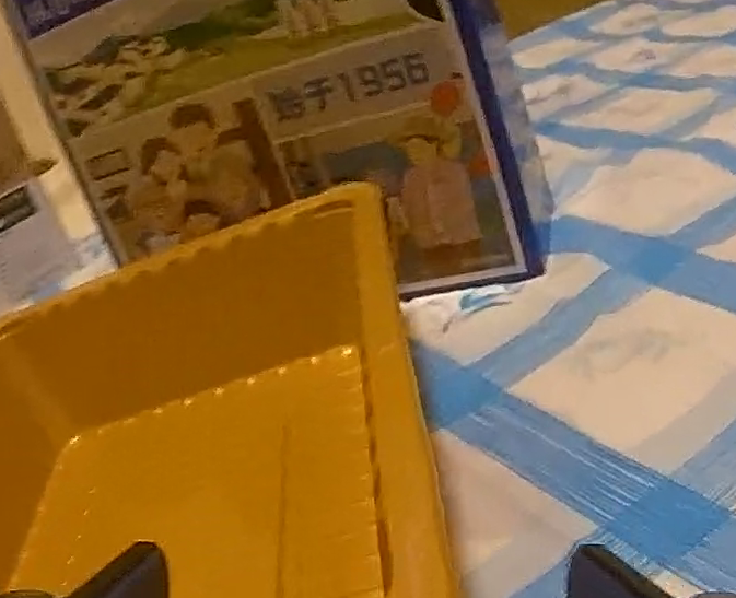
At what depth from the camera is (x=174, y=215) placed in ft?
1.353

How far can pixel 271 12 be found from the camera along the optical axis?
0.347 meters

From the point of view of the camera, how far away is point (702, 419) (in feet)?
0.818

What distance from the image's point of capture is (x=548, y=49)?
2.509 ft

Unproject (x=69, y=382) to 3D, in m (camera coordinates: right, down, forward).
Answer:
(-0.143, 0.038, 0.374)

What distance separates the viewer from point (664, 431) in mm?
251

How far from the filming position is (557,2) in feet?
2.916

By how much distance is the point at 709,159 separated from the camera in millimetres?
430

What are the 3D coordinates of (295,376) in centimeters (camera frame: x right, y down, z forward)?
(-3.2, 3.4, 36.0)

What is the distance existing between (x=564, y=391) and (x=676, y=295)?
0.234ft

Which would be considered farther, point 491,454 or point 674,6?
point 674,6

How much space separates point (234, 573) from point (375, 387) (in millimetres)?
98

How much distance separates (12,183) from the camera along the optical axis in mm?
595

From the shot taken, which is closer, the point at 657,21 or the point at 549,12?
the point at 657,21

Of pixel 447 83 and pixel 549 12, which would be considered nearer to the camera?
pixel 447 83

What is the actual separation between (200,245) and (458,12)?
0.152m

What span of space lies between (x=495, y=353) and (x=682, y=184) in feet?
0.540

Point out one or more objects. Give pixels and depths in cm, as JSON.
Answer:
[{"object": "yellow tray", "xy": [195, 413], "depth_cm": 36.1}, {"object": "blue milk box", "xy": [259, 44], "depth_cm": 35.6}]
